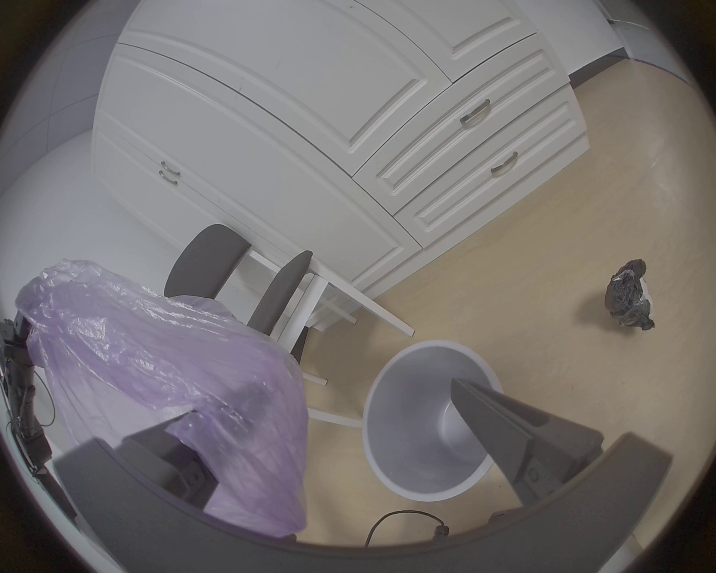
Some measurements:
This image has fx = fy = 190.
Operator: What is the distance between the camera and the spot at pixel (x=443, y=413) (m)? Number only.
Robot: 0.392
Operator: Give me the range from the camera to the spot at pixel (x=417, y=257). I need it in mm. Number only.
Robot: 744
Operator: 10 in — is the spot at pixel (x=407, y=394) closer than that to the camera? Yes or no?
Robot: No
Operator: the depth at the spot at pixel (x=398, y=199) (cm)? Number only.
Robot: 57.6
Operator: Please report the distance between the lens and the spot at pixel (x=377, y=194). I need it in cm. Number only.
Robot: 57.4
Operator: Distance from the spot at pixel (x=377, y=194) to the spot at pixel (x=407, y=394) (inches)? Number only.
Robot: 21.7
